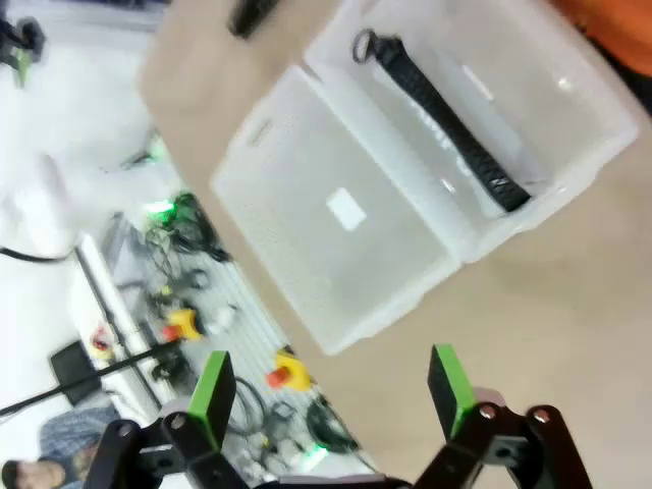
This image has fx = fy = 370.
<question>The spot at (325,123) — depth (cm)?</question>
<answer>Its depth is about 46.7 centimetres.</answer>
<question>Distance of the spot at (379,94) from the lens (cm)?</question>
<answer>41.6 centimetres or so.</answer>
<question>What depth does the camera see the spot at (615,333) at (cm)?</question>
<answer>It's about 31.6 centimetres away.</answer>
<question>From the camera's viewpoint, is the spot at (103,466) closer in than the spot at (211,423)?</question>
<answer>yes</answer>
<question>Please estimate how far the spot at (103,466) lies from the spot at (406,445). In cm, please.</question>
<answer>Straight line: 52.4 centimetres.</answer>
